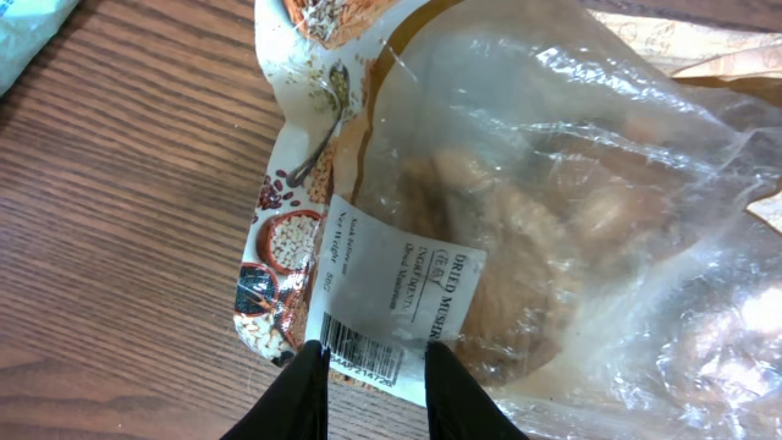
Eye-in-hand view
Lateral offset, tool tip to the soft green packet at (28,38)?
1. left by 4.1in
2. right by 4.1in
1
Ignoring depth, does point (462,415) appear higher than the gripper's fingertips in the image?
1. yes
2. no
2
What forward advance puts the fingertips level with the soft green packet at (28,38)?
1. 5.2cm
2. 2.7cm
1
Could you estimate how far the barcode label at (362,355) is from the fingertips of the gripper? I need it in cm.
0.8cm
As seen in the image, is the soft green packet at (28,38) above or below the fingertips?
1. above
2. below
1
